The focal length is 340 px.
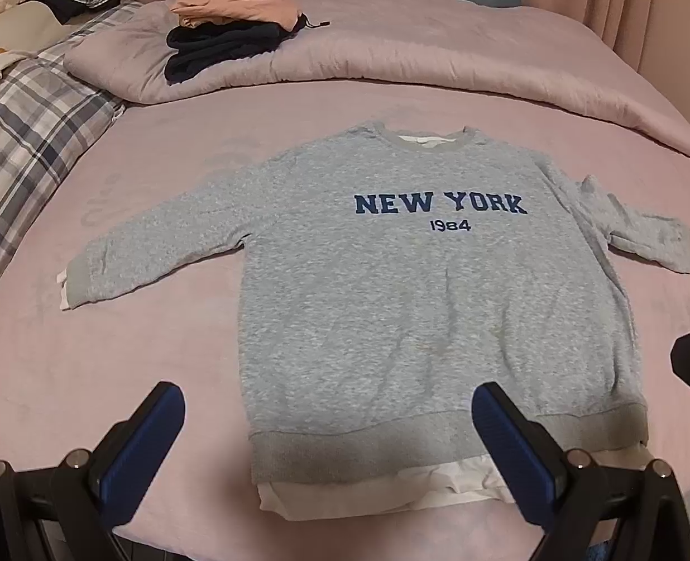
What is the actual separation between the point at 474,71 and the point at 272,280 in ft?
1.942

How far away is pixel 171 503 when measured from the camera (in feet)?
0.707

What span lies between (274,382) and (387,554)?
16.8cm

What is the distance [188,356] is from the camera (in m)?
0.297

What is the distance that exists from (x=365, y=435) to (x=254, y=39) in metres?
0.715

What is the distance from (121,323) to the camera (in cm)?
31.8

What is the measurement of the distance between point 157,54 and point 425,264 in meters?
0.780

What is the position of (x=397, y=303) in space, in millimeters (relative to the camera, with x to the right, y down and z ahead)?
(48, 21, 315)

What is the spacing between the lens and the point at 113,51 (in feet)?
1.745

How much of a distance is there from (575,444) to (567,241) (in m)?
0.230

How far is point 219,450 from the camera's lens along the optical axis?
0.247 meters

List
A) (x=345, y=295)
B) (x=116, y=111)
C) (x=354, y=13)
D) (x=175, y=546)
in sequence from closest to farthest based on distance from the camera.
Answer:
(x=175, y=546) < (x=345, y=295) < (x=116, y=111) < (x=354, y=13)

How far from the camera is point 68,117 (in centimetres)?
46.9

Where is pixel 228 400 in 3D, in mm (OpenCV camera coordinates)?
(-100, 103, 273)

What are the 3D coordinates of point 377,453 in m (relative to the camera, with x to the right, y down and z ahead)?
(0.026, 0.131, 0.240)

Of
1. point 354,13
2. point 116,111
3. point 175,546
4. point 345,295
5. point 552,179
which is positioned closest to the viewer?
point 175,546

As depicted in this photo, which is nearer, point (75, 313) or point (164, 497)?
point (164, 497)

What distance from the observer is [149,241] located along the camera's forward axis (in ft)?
1.256

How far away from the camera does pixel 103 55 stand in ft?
1.701

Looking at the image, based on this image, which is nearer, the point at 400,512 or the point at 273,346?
the point at 400,512

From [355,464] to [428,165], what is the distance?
14.19 inches

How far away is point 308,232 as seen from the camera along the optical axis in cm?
37.0

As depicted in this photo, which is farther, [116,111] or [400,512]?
[116,111]
